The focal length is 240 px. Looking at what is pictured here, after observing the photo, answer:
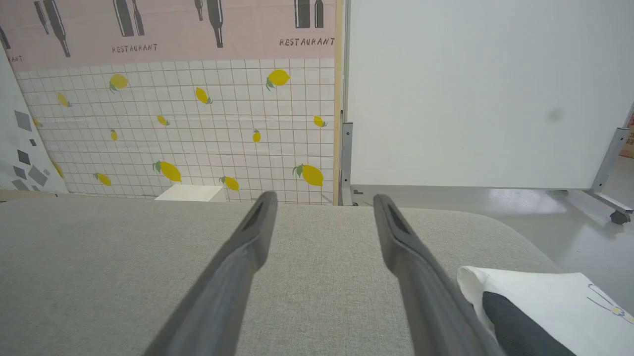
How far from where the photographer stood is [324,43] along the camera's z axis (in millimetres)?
759

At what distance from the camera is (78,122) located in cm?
95.8

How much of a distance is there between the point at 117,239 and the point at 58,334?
6.26 inches

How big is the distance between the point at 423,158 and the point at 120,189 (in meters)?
1.369

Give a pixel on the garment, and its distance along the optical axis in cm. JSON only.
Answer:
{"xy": [540, 297], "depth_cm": 26.5}

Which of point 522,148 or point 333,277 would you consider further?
point 522,148

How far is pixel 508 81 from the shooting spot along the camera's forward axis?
0.907m

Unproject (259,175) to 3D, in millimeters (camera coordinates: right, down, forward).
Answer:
(-228, -4, 978)

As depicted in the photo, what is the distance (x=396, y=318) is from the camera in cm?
24.0

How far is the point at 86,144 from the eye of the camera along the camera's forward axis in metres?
0.999

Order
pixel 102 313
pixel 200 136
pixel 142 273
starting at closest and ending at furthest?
pixel 102 313, pixel 142 273, pixel 200 136

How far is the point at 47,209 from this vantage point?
0.457m

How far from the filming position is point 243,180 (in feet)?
3.263

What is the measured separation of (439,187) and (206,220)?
1.058 metres

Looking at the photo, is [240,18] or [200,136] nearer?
[240,18]

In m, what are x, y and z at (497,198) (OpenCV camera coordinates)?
(0.884, 0.107, 1.175)

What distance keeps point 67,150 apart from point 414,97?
4.917 feet

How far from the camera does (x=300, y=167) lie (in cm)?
94.1
